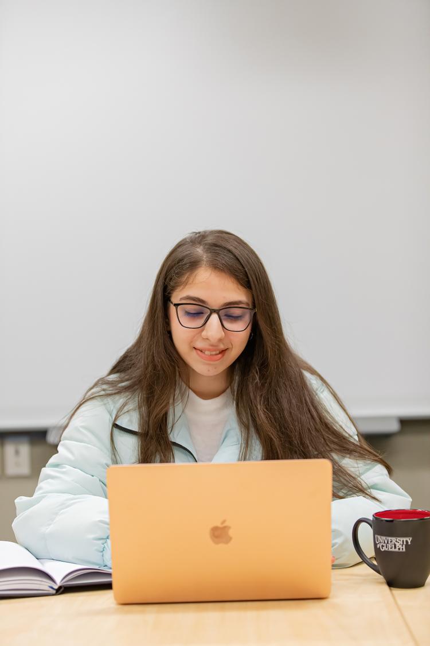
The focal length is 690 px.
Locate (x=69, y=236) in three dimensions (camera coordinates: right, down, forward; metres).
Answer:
(-0.51, -0.30, 2.42)

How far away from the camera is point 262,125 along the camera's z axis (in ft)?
7.89

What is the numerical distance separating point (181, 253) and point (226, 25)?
115 cm

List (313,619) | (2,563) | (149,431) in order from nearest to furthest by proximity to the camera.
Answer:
(313,619) → (2,563) → (149,431)

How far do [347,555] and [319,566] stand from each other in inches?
10.7

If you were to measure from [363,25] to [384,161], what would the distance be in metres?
0.47

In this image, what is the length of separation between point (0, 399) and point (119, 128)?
1.03 metres

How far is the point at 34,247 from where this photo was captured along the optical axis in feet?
7.95

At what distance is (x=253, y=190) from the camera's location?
2408 millimetres

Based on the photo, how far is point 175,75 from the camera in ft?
7.93

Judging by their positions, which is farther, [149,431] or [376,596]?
[149,431]

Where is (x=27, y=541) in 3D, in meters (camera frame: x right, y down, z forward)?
(-0.36, 0.41, 1.32)

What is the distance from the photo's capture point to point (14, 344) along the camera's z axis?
2412mm

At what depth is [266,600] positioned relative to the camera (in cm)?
94

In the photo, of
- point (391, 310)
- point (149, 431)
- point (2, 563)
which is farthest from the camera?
point (391, 310)

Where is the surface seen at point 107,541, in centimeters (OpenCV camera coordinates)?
(-19, 39, 123)

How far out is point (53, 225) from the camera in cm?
242

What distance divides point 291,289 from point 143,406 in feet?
2.98

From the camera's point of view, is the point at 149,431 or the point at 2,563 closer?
the point at 2,563

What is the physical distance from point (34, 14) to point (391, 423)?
6.15 ft

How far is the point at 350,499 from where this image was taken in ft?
4.30

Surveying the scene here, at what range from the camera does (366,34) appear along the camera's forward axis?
7.85 ft

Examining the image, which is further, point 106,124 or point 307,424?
point 106,124
